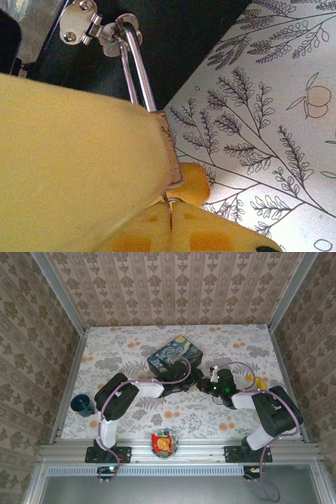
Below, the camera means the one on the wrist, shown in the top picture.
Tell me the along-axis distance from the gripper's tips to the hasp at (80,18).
Approx. 63 millimeters.
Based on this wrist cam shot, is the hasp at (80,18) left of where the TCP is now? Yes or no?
Yes.
